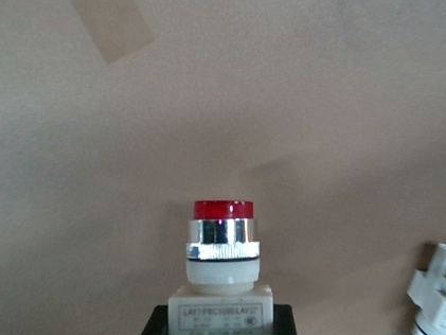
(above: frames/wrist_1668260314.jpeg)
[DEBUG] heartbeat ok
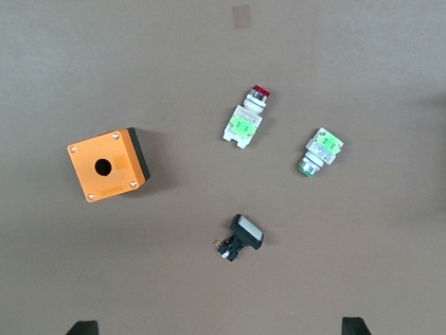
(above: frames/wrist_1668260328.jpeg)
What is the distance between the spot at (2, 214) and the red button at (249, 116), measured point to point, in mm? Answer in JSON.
{"answer_mm": 390}
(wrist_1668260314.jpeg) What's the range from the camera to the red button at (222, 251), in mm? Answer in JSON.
{"answer_mm": 151}
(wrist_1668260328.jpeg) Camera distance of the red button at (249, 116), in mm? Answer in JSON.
{"answer_mm": 540}
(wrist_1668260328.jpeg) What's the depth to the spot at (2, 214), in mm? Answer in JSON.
{"answer_mm": 617}
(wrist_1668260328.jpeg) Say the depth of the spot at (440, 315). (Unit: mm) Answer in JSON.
{"answer_mm": 604}
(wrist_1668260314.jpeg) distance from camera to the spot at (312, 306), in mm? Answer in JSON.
{"answer_mm": 209}
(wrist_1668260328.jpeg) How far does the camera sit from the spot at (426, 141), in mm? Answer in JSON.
{"answer_mm": 557}
